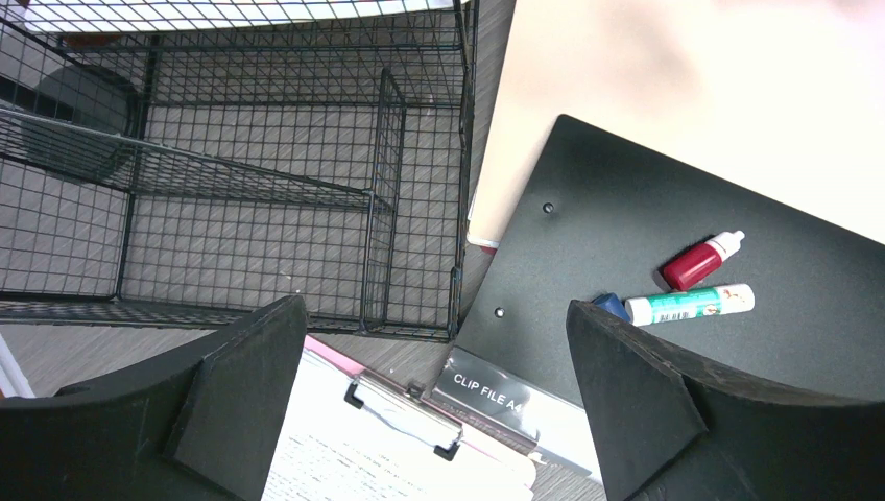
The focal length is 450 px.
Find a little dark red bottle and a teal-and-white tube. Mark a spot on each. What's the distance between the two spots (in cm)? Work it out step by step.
Little dark red bottle: at (704, 256), depth ≈ 31.2 cm
Teal-and-white tube: at (723, 300), depth ≈ 30.8 cm
Difference in the image plane ≈ 3.2 cm
Depth difference = 31.2 - 30.8 = 0.4 cm
Distance = √(difference in the image plane² + depth difference²) = √(3.2² + 0.4²) = 3.2 cm
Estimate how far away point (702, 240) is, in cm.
33.0
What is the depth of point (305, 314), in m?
0.152
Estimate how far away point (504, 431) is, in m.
0.328
